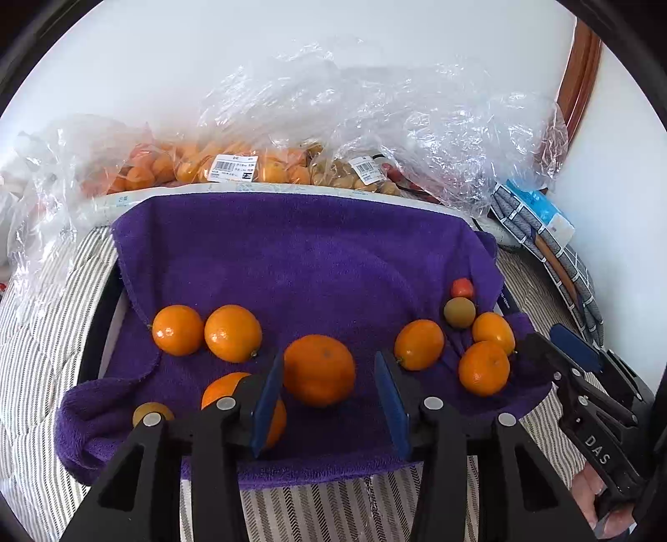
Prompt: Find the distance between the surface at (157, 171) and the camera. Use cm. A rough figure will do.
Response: 24 centimetres

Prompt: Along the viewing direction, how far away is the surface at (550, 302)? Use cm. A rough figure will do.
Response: 27 centimetres

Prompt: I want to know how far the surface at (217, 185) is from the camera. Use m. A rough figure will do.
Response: 0.21 metres

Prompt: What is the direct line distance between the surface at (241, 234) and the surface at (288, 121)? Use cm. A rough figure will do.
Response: 18 centimetres

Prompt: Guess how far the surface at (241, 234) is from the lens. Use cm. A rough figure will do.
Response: 21 centimetres

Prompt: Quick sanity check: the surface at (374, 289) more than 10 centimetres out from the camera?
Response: yes

